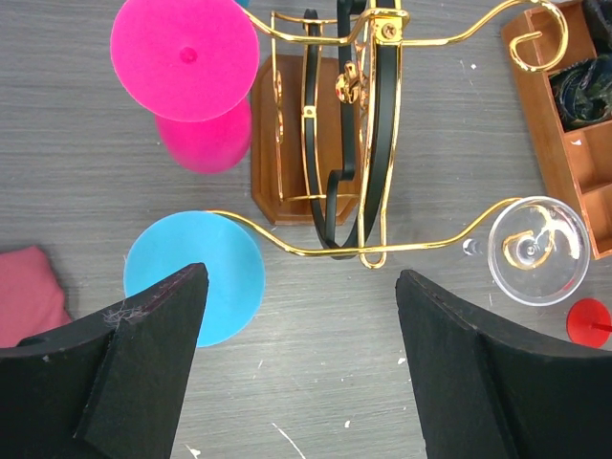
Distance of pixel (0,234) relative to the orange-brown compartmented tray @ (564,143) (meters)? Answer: 0.705
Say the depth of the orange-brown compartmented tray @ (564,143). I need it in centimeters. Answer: 49.2
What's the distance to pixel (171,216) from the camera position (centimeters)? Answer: 19.8
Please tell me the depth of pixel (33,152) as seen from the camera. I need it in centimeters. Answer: 43.0
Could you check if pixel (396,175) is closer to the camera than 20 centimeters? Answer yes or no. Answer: no
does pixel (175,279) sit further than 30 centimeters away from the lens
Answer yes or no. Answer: no
